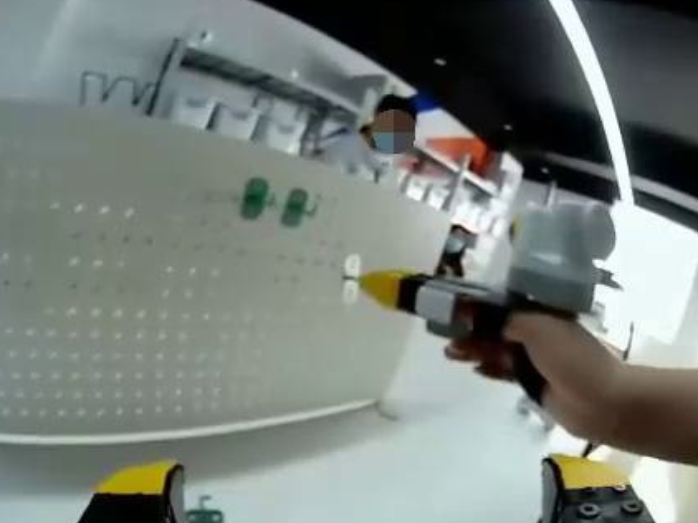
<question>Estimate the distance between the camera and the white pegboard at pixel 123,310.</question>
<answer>0.305 m</answer>
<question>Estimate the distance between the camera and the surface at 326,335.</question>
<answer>0.493 m</answer>
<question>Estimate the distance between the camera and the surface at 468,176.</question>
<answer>3.919 m</answer>
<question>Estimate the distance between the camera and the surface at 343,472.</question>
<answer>0.417 m</answer>
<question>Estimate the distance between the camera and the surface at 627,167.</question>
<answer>3.136 m</answer>
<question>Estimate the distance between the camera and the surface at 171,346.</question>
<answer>0.351 m</answer>
